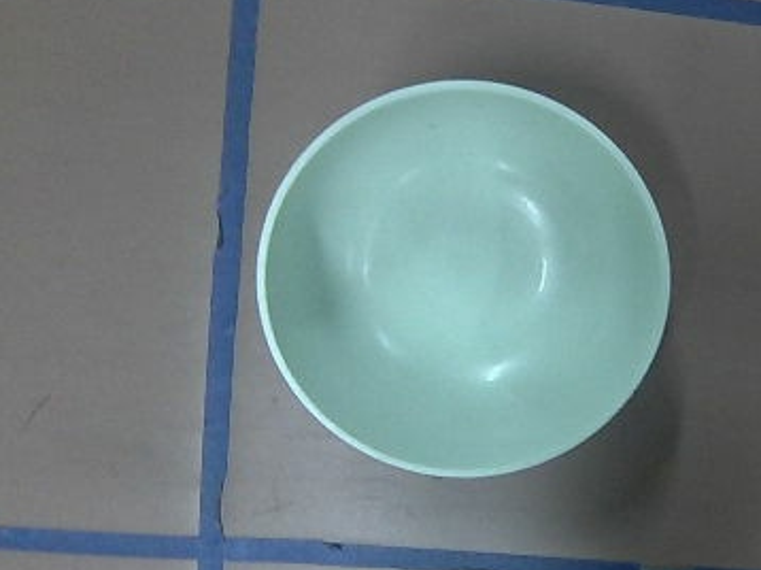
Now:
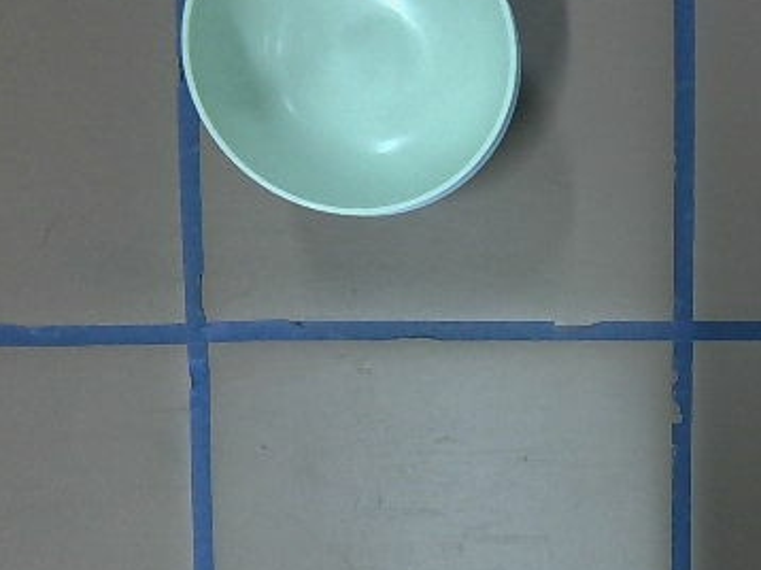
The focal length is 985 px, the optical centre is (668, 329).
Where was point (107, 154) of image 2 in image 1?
[116, 326]
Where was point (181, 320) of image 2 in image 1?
[193, 531]
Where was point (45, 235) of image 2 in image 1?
[28, 417]
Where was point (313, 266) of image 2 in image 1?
[362, 481]
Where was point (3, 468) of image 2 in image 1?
out of view
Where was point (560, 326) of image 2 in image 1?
[647, 569]
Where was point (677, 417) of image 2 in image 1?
out of view
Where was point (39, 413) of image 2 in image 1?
out of view
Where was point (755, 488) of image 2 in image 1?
out of view
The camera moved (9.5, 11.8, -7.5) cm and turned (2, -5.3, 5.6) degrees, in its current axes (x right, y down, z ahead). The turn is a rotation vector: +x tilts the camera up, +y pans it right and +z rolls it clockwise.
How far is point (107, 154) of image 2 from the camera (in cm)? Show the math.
Same point in image 1: (116, 326)
Lens distortion: small
With the camera's turn undone = (116, 326) rotated by (-2, 5.3, -5.6) degrees = (233, 407)
Shift in y = 407 - 154 = 253 px
Pixels from centre = 407 - 329 = 78 px
Depth = (focal length · move down - pixels from centre · move ahead) / shift = (985 · 11.8 - 78 · (-7.5)) / 253 = (11623 - (-585)) / 253 = 12208 / 253 = 48.3 cm
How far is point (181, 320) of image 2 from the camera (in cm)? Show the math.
Same point in image 1: (193, 531)
Lens distortion: small
With the camera's turn undone = (193, 531) rotated by (-2, 5.3, -5.6) degrees = (320, 599)
Shift in y = 599 - 320 = 279 px
Pixels from centre = 599 - 329 = 270 px
Depth = (focal length · move down - pixels from centre · move ahead) / shift = (985 · 11.8 - 270 · (-7.5)) / 279 = (11623 - (-2025)) / 279 = 13648 / 279 = 48.9 cm
